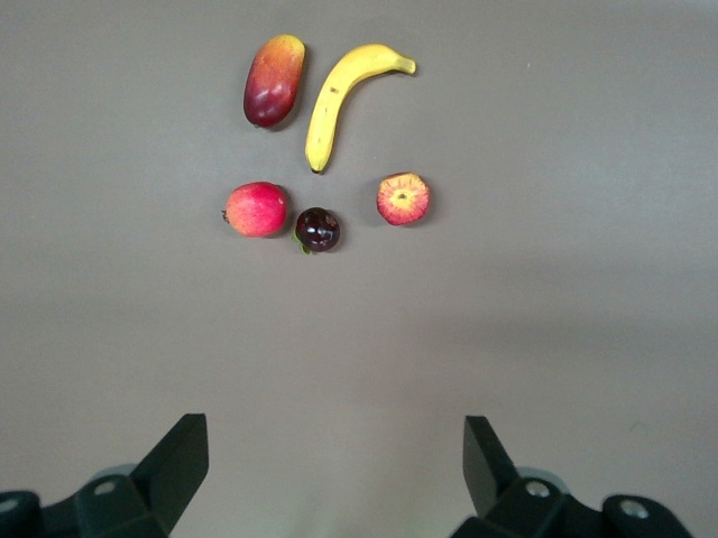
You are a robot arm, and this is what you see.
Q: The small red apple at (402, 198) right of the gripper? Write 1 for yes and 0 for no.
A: 1
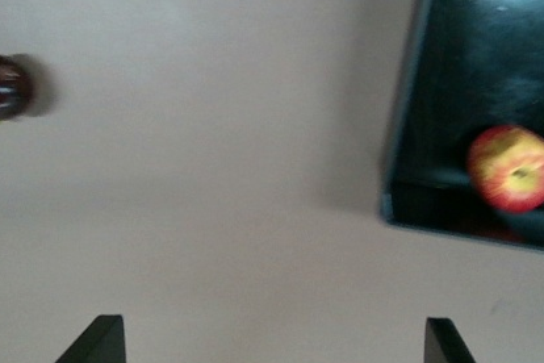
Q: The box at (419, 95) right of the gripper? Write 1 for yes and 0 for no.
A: 1
